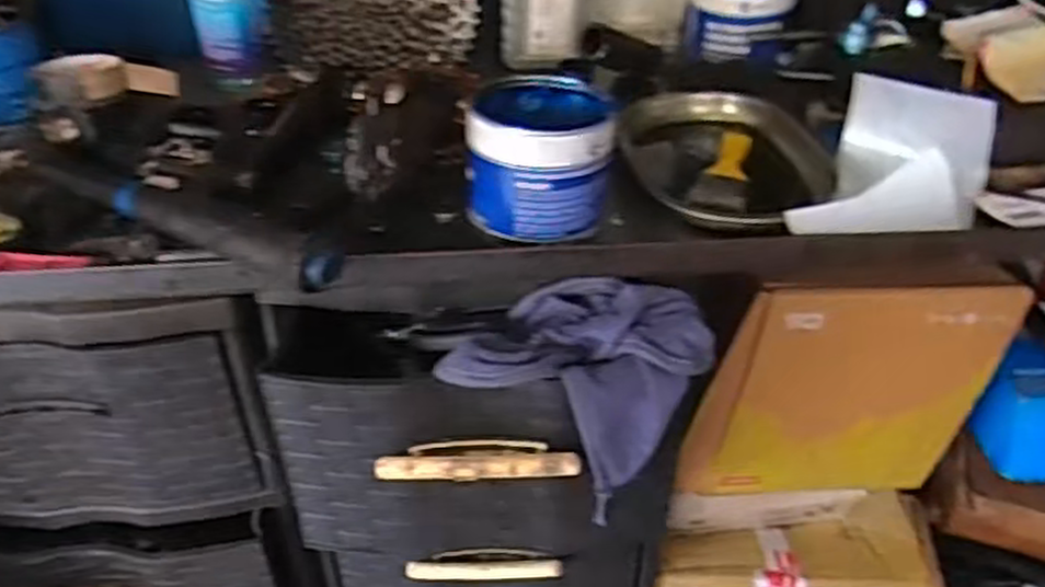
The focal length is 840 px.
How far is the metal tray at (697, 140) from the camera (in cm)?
67.7
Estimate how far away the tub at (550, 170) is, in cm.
60.7
